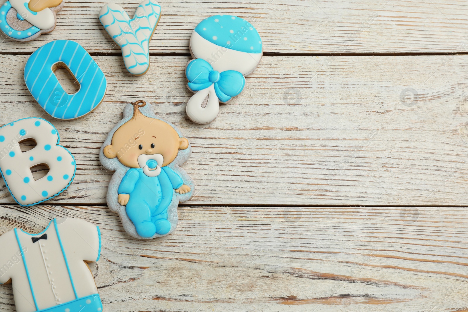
What distance is the baby outfit cookie near (146,171) from the camera at, in m? A rough figure will do. 0.31
Estimate depth: the letter o cookie near (52,86). Answer in m. A rough figure will do. 0.32
Depth of the blue bow on rattle from the viewer, in m? A rough figure will do. 0.32
I want to know how far the spot at (268,143) is from the camera. Answer in m. A rough figure will do. 0.33
the depth at the spot at (459,56), in m? A rough figure will do. 0.35
What depth does the camera see the spot at (193,177) at, in m? A rough figure will do. 0.32
Taking 0.5 metres as the threshold, is the spot at (442,12) beyond it from the camera? Return a boolean. False
